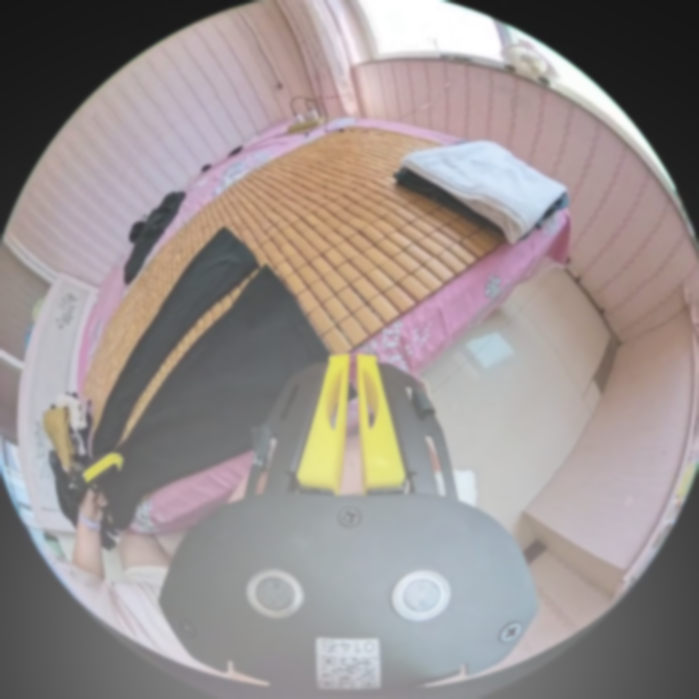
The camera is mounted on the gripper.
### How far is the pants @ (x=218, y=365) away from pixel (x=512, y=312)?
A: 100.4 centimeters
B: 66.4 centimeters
A

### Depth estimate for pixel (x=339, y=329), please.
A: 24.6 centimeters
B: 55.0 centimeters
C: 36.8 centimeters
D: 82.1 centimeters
A

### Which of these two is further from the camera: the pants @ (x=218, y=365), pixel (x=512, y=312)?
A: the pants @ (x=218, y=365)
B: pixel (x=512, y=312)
B

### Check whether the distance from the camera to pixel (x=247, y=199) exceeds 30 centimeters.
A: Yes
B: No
A

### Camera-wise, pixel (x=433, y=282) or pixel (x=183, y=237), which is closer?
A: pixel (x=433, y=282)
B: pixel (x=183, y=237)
A

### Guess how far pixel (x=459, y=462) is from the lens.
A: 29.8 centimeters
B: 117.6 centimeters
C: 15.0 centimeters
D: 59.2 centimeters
D

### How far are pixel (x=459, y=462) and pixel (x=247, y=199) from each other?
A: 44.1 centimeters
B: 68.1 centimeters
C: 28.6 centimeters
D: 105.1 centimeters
D

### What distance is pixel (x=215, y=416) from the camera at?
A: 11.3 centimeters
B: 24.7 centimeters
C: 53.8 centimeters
B

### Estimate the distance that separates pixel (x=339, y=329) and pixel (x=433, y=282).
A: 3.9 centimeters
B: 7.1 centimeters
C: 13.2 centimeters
C

